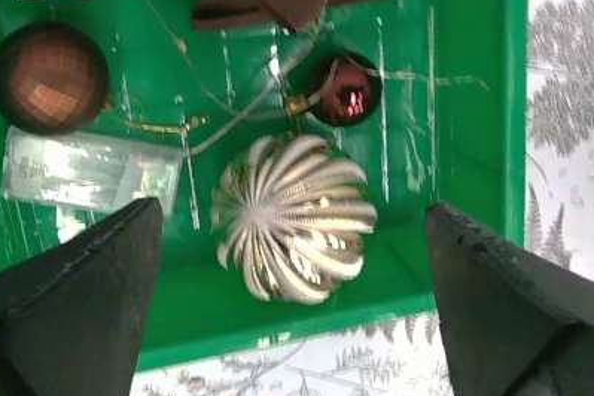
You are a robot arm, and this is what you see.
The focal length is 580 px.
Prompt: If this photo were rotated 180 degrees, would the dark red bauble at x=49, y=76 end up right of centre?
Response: Yes.

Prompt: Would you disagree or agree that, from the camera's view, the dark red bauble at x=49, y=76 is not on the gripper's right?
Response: Agree.

